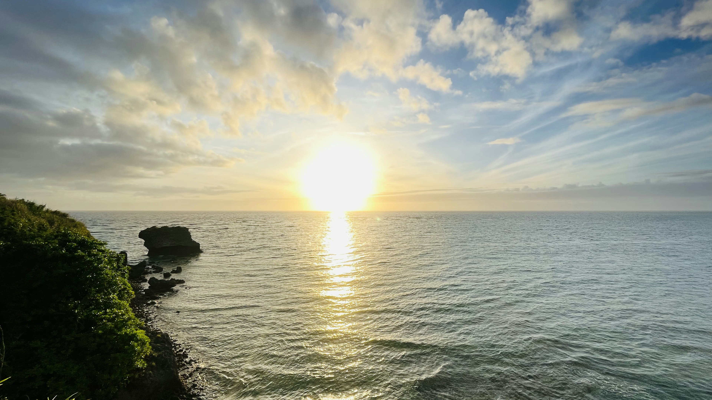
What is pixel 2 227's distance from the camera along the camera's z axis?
13.9m

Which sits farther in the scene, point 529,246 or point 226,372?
point 529,246

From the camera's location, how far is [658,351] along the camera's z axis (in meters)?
17.9

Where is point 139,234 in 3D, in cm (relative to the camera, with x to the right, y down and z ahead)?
(-4923, 793, 6347)

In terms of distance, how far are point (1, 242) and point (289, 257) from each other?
4214 centimetres

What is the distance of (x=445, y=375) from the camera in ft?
49.8

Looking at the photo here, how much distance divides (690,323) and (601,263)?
27737mm

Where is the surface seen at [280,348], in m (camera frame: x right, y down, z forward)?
(-4.83, 9.57, 17.95)

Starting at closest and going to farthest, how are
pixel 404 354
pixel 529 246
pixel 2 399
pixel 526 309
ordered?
pixel 2 399
pixel 404 354
pixel 526 309
pixel 529 246

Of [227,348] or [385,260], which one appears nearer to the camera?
[227,348]

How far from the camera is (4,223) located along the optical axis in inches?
561

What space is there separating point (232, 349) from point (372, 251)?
44.2 meters

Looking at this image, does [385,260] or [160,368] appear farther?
[385,260]

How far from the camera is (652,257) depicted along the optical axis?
51.4 m

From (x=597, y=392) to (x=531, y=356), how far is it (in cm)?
354

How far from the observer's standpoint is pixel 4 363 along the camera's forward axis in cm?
947

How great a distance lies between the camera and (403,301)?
27.2 meters

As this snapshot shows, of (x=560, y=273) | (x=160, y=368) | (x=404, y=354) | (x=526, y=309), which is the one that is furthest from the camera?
(x=560, y=273)

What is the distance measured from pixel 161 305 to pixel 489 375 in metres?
28.2

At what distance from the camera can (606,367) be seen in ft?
53.0

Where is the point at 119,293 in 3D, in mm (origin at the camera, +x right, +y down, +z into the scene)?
(-13197, 5207, 15625)

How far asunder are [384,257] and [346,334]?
3287 centimetres

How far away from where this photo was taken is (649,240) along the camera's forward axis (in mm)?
79562
